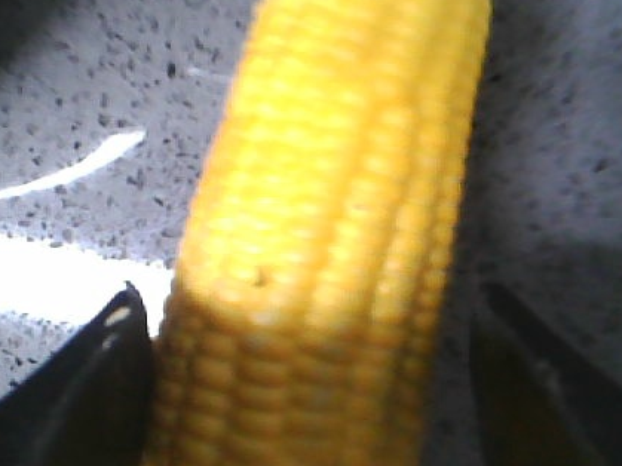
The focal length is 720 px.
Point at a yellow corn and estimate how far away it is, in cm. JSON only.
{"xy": [296, 343], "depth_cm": 10.5}
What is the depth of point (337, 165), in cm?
11.2
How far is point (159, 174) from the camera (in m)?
0.162
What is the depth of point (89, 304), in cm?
16.2
